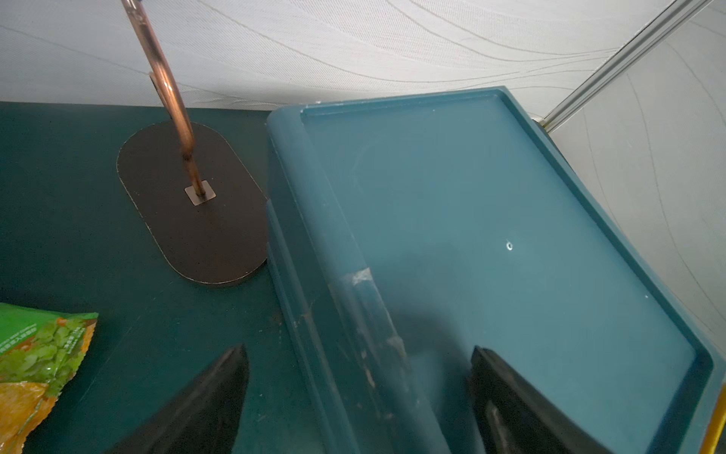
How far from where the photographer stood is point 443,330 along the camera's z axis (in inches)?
3.94

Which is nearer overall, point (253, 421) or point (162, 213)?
point (253, 421)

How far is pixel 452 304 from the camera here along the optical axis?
10.6 cm

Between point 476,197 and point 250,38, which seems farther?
point 250,38

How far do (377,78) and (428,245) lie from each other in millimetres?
386

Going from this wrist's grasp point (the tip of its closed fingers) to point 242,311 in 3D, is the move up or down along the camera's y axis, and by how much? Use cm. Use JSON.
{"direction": "down", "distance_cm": 4.1}

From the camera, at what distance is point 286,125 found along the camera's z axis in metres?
0.11

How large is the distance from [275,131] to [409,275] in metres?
0.08

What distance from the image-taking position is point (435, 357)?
9.4cm

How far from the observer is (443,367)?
0.09 metres

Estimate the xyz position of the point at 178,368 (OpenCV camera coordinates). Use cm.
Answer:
(-16.9, 13.0, 23.7)

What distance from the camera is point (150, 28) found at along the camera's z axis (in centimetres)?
14.8

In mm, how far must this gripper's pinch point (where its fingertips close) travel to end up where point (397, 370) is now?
18

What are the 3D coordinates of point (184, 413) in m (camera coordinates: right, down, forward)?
(-0.044, 0.046, 0.064)

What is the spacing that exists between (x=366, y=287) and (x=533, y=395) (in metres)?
0.05

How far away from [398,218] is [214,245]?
23.8 centimetres

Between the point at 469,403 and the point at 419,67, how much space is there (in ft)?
1.50

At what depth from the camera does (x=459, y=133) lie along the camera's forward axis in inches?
6.29

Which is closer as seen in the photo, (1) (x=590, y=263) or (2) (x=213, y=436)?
(2) (x=213, y=436)

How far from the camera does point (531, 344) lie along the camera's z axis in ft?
0.36

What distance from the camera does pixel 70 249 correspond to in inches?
9.89

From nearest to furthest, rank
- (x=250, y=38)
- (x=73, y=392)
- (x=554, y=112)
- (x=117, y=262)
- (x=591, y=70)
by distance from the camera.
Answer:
(x=73, y=392) → (x=117, y=262) → (x=250, y=38) → (x=591, y=70) → (x=554, y=112)

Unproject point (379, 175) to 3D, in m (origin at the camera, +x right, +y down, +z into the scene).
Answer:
(0.010, -0.020, 0.125)

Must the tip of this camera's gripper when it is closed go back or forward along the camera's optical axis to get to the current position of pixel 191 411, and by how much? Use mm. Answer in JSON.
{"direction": "back", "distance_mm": 29}

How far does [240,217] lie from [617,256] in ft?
1.08

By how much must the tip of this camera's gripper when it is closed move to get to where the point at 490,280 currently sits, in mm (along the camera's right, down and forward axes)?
(61, -24, 23)

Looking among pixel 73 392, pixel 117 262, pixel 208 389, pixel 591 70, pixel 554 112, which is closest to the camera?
pixel 208 389
